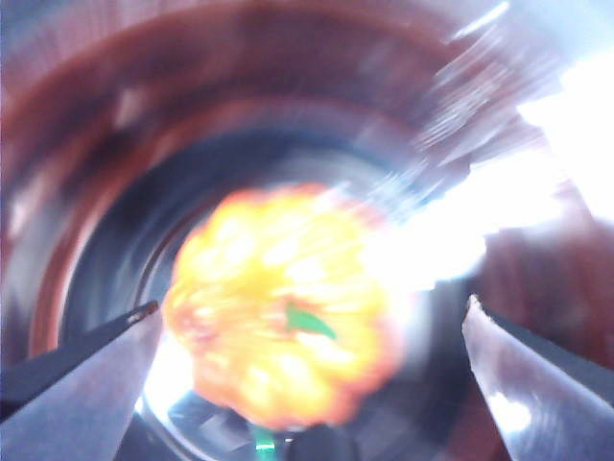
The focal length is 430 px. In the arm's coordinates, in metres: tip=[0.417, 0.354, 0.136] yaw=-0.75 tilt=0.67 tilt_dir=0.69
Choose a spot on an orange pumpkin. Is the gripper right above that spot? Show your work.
Orange pumpkin: pixel (278, 309)
Spot straight below the gripper: (312, 314)
Gap right in the image ≈ -0.011 m
Gap up in the image ≈ 0.001 m
Image right, in the arm's axes = (cos(yaw), sin(yaw)) = (cos(-0.75), sin(-0.75)) = (0.732, -0.682)
Image up, in the arm's axes = (-sin(yaw), cos(yaw)) = (0.682, 0.732)
Move = gap right × image right + gap up × image up = -0.011 × (0.732, -0.682) + 0.001 × (0.682, 0.732) = (-0.007, 0.008) m
New position = tip + move = (0.417, 0.354) + (-0.007, 0.008) = (0.410, 0.362) m
Length of the move = √((-0.007)² + 0.008²) = 0.011 m
Lined up (within 0.02 m)? 0.011 < 0.02, so yes
